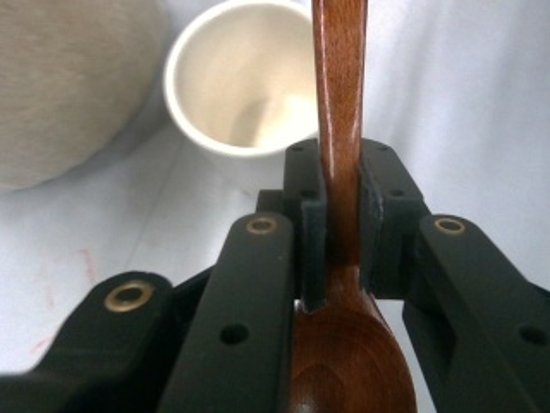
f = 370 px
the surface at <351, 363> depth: 8.8 centimetres
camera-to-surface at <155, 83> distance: 21.5 centimetres
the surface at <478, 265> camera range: 6.2 centimetres
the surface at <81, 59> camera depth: 14.8 centimetres
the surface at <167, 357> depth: 6.2 centimetres
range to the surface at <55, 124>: 15.8 centimetres
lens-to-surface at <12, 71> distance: 13.1 centimetres
